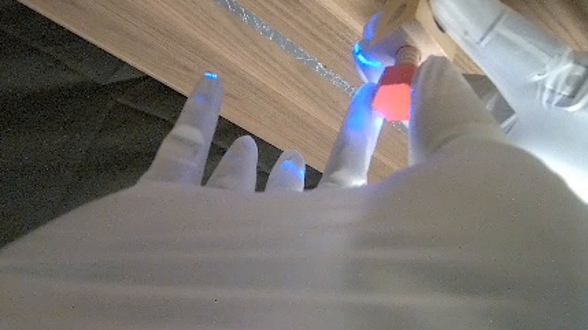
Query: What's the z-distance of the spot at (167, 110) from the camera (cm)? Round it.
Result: approximately 53 centimetres
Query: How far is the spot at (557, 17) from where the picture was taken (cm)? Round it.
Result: approximately 25 centimetres
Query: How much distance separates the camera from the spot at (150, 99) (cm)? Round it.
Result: approximately 52 centimetres
